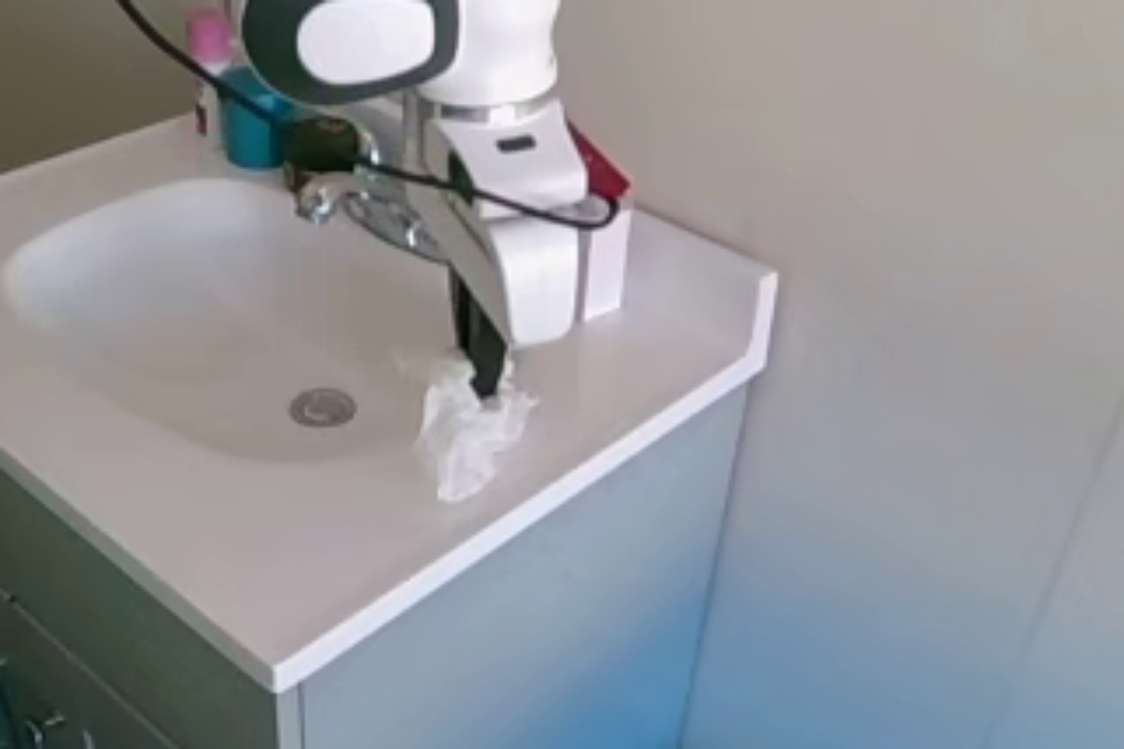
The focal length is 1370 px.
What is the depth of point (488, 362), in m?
0.868
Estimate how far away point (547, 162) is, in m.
0.735
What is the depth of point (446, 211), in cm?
83.1
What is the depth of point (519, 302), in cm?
75.0
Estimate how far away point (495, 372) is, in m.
0.878
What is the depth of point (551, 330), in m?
0.767
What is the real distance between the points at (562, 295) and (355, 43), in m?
0.177
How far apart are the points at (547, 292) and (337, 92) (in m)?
0.156
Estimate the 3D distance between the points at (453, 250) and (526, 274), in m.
0.101
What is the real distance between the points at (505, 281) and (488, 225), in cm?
3.1
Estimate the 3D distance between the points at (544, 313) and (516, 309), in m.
0.017
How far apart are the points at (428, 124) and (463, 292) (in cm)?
13.9
